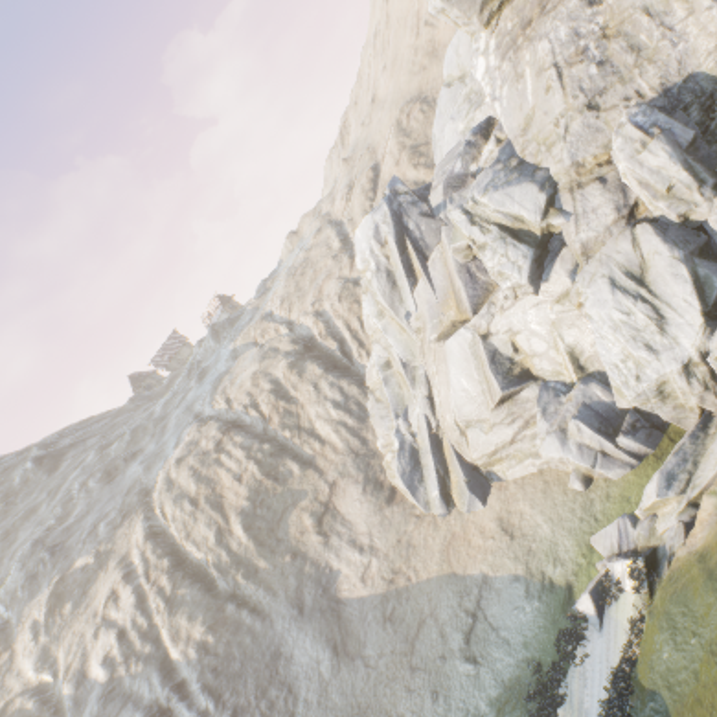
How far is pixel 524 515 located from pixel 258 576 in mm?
17837

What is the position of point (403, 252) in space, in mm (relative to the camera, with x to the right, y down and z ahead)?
(2480, -5486, 30315)

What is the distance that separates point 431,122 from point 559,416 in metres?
29.7

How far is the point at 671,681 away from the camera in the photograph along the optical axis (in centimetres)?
1367

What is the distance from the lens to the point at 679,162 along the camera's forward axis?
17040 millimetres

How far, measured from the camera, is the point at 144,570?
42982mm

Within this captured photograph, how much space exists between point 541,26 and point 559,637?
22522 mm

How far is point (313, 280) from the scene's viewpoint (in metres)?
52.0

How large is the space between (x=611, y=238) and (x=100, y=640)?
3986 centimetres

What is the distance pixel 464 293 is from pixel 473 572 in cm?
1229

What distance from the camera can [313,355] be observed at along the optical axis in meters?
44.6

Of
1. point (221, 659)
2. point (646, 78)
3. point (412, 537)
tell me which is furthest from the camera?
point (221, 659)

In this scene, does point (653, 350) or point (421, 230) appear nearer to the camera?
point (653, 350)

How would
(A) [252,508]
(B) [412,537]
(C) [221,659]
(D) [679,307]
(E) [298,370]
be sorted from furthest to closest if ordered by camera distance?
(E) [298,370] → (A) [252,508] → (C) [221,659] → (B) [412,537] → (D) [679,307]

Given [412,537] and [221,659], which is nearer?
[412,537]

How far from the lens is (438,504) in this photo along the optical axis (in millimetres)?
28087

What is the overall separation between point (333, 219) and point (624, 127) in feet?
140

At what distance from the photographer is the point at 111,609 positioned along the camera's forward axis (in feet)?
141

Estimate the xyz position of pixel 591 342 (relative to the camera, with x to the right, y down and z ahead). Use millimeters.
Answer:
(9005, -615, 21547)

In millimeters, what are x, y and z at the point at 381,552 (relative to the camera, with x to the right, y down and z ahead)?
(1333, 9714, 29851)

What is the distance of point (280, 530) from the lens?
36373 mm

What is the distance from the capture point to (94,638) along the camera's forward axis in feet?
137

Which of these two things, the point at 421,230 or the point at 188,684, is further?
the point at 188,684
